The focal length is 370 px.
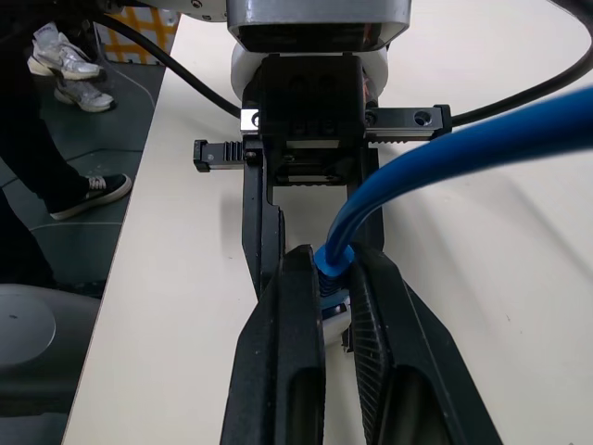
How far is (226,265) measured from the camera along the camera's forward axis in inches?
6.72

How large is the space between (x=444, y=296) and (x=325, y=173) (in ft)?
0.252

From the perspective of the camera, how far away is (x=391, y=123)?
13.1cm

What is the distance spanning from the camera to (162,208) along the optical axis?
7.63 inches

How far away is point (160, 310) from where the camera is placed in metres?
0.159

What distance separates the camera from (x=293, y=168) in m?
0.146

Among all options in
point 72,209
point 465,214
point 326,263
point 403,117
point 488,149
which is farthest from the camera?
point 72,209

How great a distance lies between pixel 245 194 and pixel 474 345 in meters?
0.111

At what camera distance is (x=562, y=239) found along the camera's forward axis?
0.600ft

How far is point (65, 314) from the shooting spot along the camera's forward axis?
28.8 centimetres

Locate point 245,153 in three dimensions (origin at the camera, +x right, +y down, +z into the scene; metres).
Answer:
(-0.018, -0.027, 0.135)

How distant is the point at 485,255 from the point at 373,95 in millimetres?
96

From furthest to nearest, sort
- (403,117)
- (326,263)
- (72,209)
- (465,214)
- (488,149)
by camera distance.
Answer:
(72,209)
(465,214)
(403,117)
(326,263)
(488,149)

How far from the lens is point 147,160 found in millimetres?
217

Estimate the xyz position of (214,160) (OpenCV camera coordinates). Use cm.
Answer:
(-3.3, -2.7, 14.9)

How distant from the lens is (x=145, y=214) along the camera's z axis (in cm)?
19.1

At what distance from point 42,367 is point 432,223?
28.6cm

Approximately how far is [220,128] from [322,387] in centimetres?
20.1

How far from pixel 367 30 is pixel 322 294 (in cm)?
6.4

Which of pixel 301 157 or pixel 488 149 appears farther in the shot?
pixel 301 157

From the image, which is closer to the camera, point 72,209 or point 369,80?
point 369,80

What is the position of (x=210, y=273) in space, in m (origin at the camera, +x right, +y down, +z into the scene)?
(-0.039, 0.021, 0.169)
